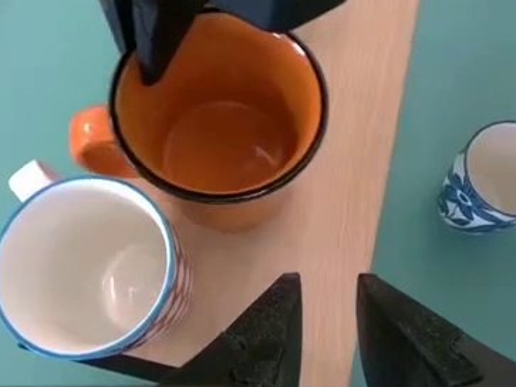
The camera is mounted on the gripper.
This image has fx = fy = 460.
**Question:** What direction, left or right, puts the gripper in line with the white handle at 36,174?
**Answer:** left

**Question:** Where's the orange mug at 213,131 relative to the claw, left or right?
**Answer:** left

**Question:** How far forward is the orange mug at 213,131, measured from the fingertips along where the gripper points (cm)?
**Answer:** 20.1

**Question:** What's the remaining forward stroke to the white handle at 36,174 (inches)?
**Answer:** 4.9

